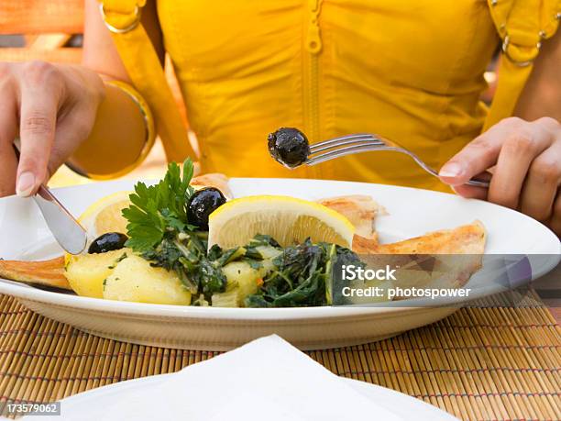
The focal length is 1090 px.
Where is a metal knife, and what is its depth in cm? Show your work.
Pixel: (60, 220)
Edges: (14, 145), (81, 252)
Apparent size = √((81 − 14)² + (252 − 145)²) = 126 px
Physical size ≈ 7.0 cm
Depth = focal length × physical size / apparent size = 1090 × 7.0 / 126 = 60.6 cm
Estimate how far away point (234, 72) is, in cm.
83.8
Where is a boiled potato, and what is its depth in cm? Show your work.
Pixel: (145, 283)
Edges: (107, 277), (190, 293)
Apparent size = √((190 − 107)² + (293 − 277)²) = 85 px
Physical size ≈ 4.0 cm
Depth = focal length × physical size / apparent size = 1090 × 4.0 / 85 = 51.3 cm
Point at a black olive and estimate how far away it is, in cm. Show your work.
Pixel: (289, 147)
Edges: (269, 134), (306, 159)
Apparent size = √((306 − 269)² + (159 − 134)²) = 45 px
Physical size ≈ 2.5 cm
Depth = focal length × physical size / apparent size = 1090 × 2.5 / 45 = 60.6 cm
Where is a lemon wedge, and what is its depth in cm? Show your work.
Pixel: (278, 221)
Edges: (208, 221), (353, 227)
Apparent size = √((353 − 208)² + (227 − 221)²) = 145 px
Physical size ≈ 7.5 cm
Depth = focal length × physical size / apparent size = 1090 × 7.5 / 145 = 56.4 cm
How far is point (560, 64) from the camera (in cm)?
84.2
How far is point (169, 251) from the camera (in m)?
0.53
